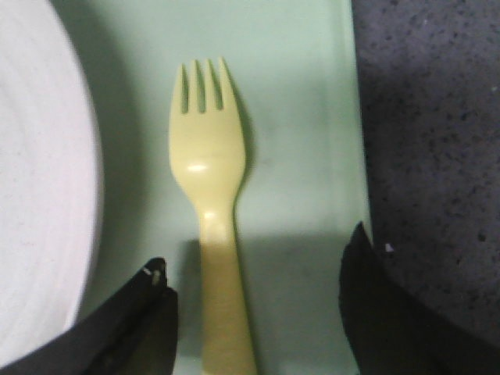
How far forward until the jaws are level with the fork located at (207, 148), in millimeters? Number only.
30

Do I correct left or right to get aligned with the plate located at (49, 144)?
left

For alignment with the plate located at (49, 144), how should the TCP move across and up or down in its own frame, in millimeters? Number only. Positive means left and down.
(77, -32)

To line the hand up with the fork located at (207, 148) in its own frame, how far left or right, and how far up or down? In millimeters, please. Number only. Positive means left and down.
(17, -34)

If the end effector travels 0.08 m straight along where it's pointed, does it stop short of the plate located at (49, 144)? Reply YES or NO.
NO

